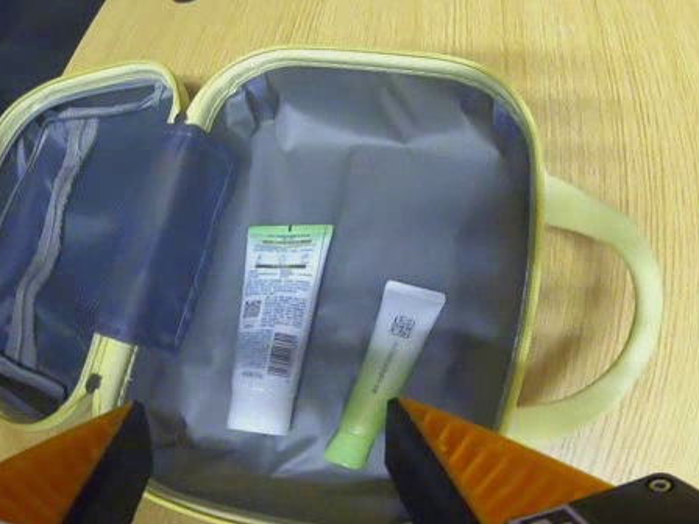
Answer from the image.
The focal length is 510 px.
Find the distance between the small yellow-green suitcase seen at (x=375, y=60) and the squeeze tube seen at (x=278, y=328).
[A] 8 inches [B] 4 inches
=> A
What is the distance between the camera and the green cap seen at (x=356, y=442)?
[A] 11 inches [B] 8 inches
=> A
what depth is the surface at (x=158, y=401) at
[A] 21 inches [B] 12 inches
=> B
